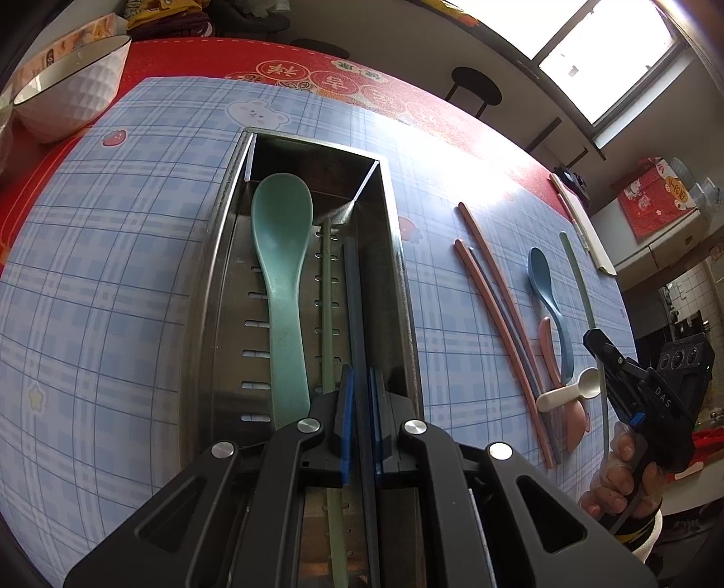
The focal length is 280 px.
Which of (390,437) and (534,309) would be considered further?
(534,309)

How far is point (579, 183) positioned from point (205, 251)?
1.598 meters

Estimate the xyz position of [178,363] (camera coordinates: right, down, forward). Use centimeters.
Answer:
(-8.8, 3.1, 11.3)

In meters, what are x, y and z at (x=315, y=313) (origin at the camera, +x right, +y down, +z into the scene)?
(-0.024, 0.007, 0.152)

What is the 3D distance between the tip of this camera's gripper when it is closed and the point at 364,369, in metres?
0.017

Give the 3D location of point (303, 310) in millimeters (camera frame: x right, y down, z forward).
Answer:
(-31, 5, 149)

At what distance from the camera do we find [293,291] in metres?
0.139

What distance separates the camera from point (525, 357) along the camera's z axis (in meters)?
0.209

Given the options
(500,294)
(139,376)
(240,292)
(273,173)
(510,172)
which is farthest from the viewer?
(510,172)

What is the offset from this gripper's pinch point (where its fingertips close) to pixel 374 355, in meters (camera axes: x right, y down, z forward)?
(0.008, -0.007, 0.011)

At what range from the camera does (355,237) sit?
18.1 centimetres

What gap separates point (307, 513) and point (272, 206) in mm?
167

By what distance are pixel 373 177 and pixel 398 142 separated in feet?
0.449

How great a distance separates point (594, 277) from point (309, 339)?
1.754 feet

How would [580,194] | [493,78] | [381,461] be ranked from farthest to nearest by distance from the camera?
[580,194], [493,78], [381,461]

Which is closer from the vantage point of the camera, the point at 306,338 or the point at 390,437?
the point at 390,437

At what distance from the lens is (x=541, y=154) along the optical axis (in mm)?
1185

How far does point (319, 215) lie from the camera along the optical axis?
180 millimetres

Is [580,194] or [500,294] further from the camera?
[580,194]

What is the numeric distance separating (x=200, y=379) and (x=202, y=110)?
0.243m

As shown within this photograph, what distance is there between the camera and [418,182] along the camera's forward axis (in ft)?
0.804

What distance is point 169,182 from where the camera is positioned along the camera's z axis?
14.5 centimetres

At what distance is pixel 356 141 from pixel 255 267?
0.556ft

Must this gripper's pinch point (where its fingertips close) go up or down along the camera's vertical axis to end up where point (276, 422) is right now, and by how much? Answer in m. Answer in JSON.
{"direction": "down", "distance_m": 0.018}

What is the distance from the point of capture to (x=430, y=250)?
0.690ft

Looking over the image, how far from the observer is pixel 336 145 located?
158mm

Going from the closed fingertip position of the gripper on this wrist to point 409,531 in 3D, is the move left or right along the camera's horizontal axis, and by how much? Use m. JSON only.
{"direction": "right", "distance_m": 0.022}
